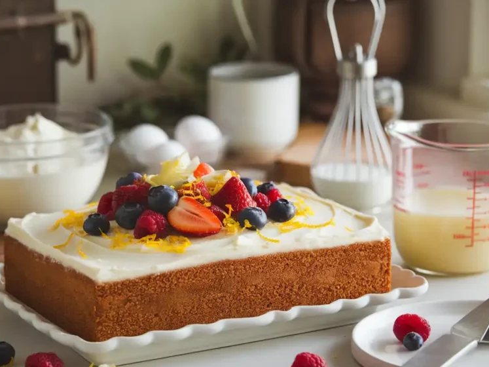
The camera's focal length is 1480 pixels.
How far do you reckon the metal knife seen at (450, 350) is from the white scalloped serving platter seen at (209, 331), in m?
0.17 m

Work out whether the white scalloped serving platter seen at (209, 331) or the white ceramic mug seen at (255, 105) is the more distant one.
The white ceramic mug

Where along the depth axis is the glass mixing bowl seen at (25, 158), counting from the camera, in m?
1.36 m

Straight-line distance, the glass mixing bowl seen at (25, 158) to the golden cake crust seen at (192, 287), in m?
0.34 m

How far is it from the spot at (340, 169) over to the white ceramic mug seen at (255, 105), in m?
0.19 m

